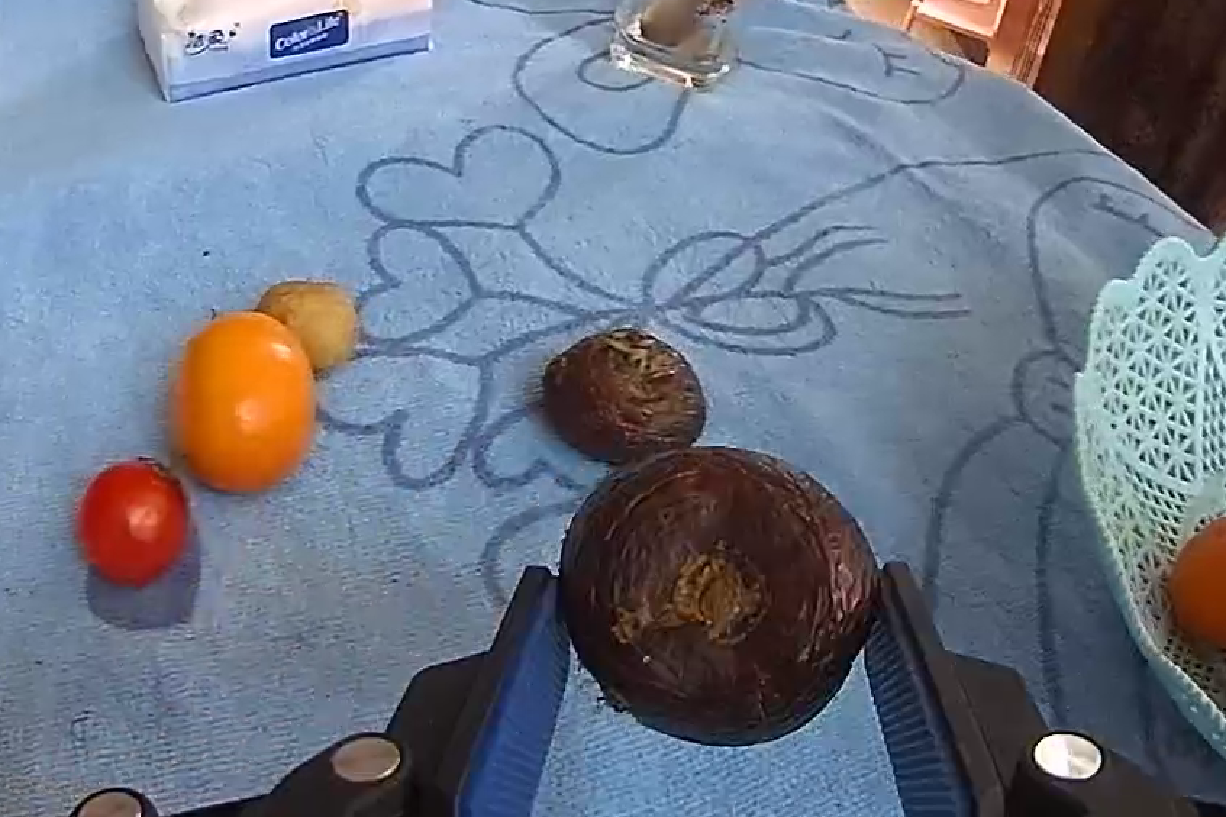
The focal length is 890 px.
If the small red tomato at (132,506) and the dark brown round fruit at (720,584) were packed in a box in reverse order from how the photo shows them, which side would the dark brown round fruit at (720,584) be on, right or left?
left
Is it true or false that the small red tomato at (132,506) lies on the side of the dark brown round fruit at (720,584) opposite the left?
false
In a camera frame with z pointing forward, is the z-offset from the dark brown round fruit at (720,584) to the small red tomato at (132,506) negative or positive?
positive
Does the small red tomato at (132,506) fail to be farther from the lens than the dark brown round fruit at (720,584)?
no
